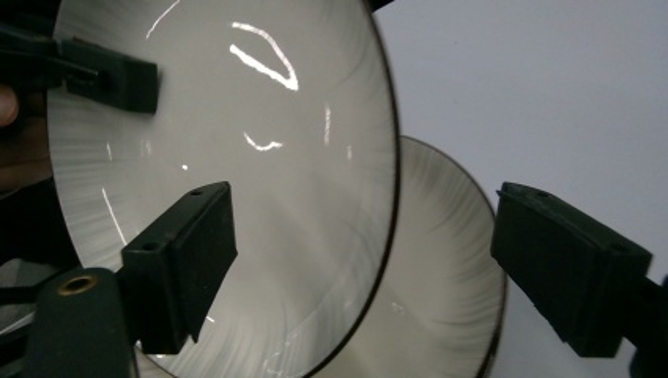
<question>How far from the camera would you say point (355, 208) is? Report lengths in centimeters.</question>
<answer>10.5 cm.</answer>
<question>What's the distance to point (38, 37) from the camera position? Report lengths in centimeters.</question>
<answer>14.7 cm.</answer>
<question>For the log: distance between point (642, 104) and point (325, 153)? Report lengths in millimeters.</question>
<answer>226 mm.</answer>
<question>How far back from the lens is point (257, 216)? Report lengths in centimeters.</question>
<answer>13.9 cm.</answer>
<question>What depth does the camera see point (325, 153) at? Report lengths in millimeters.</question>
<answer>114 mm.</answer>
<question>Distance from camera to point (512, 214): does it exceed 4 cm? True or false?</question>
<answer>True.</answer>
